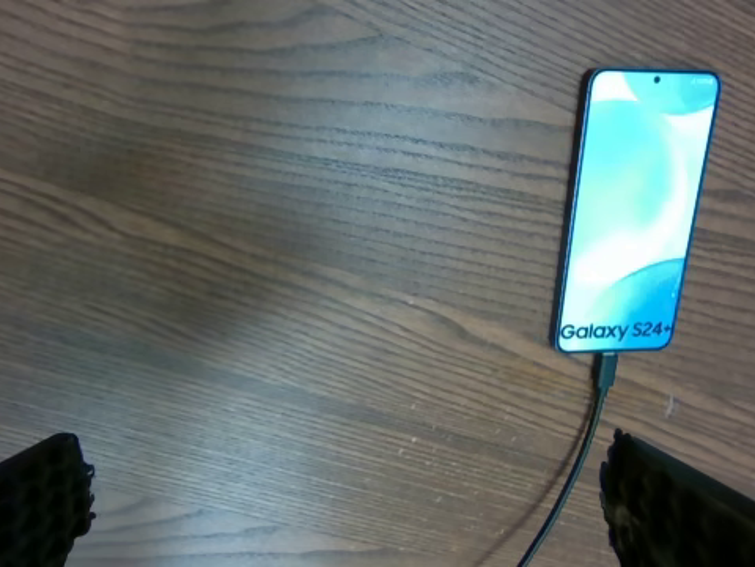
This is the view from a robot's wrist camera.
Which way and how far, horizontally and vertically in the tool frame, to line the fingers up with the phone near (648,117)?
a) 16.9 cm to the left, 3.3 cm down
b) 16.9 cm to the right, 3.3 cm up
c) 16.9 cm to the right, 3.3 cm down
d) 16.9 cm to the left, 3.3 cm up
b
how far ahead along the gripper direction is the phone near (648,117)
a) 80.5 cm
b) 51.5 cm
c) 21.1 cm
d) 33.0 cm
c
